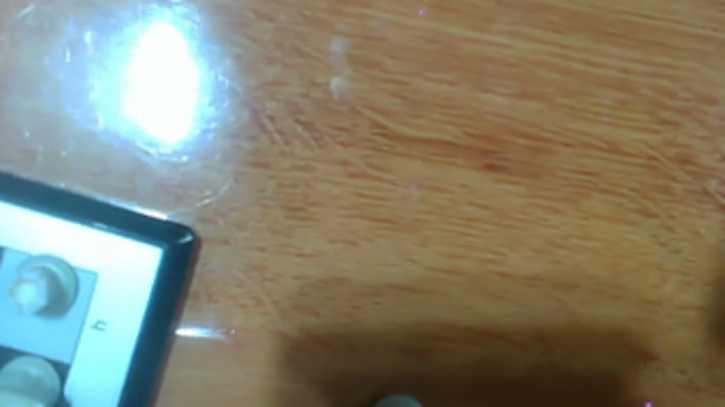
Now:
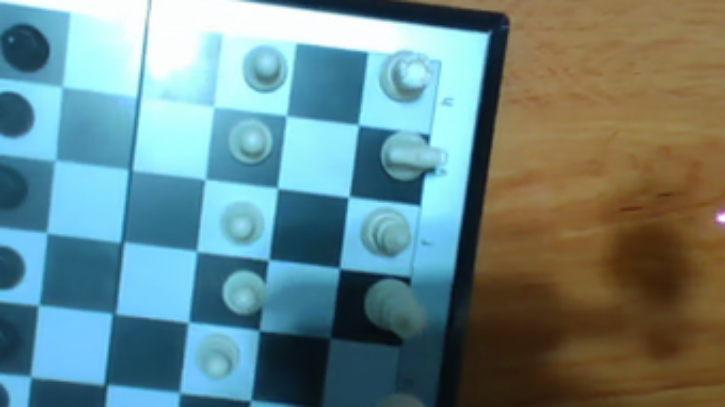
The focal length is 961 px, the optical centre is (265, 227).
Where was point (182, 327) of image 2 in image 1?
out of view
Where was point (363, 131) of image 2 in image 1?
out of view
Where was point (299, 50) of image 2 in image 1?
out of view
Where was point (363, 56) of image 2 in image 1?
out of view
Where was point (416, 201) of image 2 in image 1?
out of view
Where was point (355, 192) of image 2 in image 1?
out of view
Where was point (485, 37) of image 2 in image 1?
[160, 251]
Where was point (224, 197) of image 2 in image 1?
out of view
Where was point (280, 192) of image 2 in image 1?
out of view
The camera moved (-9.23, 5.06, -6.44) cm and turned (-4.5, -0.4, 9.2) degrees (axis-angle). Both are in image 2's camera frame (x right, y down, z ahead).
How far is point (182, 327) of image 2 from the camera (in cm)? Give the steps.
Match in image 1: out of view, so can't triangulate
Depth by eye: about 30.0 cm
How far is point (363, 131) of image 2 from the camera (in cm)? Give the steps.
Match in image 1: out of view, so can't triangulate
Depth by eye: about 29.8 cm
